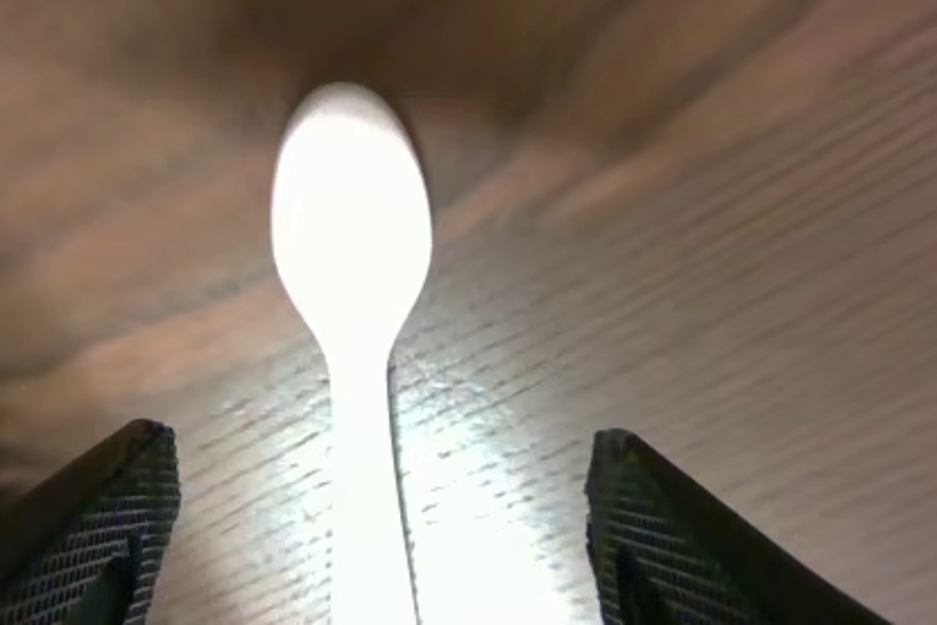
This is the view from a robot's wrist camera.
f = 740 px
Relative move from jaws to the white handle @ (381, 569) (cm)? Number only. Use signs: + is right and up and forward.
+0.1, -7.8, +5.2
